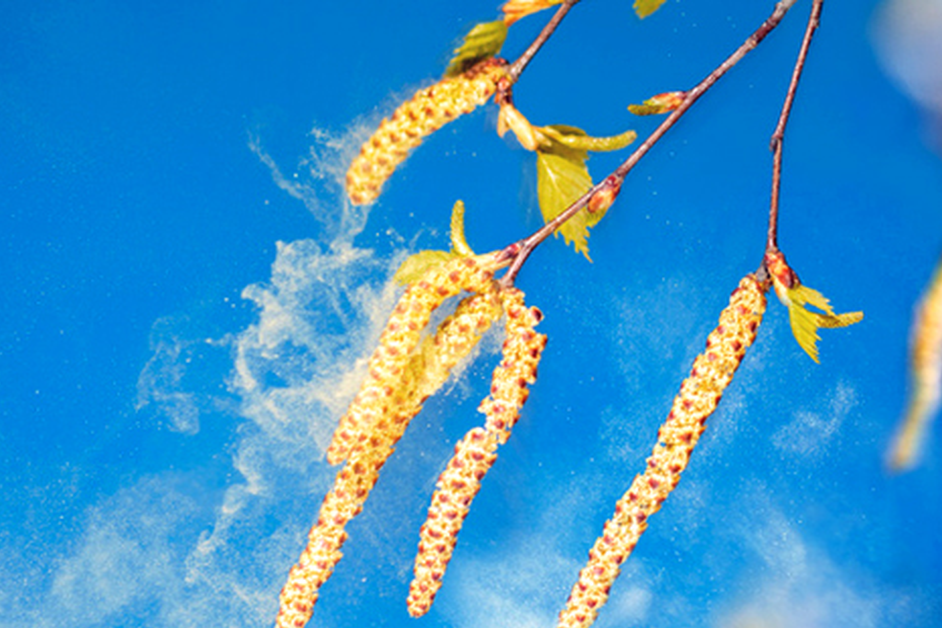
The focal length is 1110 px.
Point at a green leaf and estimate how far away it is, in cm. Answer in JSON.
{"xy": [566, 193], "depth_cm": 15.4}
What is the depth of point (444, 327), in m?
0.152
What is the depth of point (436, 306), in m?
0.153
